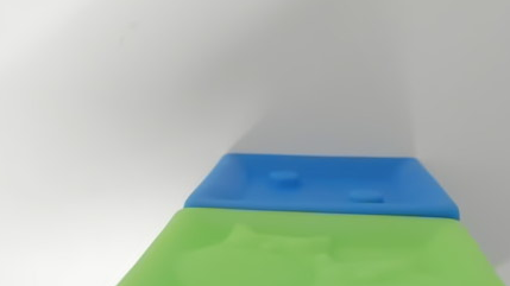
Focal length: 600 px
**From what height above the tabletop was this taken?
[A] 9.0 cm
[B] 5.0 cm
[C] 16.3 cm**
C

